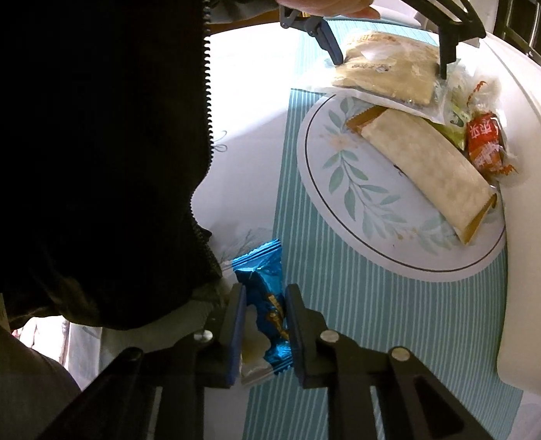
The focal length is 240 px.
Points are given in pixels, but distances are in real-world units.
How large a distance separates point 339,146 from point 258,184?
72mm

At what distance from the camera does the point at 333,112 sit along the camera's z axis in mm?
196

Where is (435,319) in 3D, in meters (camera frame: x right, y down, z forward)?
(0.107, 0.063, 0.116)

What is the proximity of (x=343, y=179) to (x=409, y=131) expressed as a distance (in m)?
0.07

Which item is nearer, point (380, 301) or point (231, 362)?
point (231, 362)

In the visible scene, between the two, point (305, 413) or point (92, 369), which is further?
point (92, 369)

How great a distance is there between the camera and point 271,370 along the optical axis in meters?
0.11

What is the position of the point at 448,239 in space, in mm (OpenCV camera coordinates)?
(126, 13, 133)

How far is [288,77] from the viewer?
0.23 meters

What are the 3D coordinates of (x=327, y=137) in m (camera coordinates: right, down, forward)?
(0.047, -0.069, 0.185)

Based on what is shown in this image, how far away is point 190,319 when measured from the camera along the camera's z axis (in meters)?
0.15

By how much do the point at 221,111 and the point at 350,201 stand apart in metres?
0.16

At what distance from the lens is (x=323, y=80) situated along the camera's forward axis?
0.20 m

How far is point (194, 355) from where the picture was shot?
0.216 feet

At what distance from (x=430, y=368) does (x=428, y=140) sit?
0.539 feet

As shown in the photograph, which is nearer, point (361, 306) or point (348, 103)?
point (361, 306)

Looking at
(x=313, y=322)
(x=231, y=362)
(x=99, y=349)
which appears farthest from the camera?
(x=99, y=349)

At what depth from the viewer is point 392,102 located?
15.6 cm

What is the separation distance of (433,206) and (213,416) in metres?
0.22

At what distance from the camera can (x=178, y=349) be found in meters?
0.07

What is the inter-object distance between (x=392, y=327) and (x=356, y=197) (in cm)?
9.1

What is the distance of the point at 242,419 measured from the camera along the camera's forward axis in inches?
4.47

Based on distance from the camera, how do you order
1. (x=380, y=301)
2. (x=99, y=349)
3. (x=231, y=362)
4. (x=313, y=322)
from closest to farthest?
(x=231, y=362), (x=313, y=322), (x=380, y=301), (x=99, y=349)
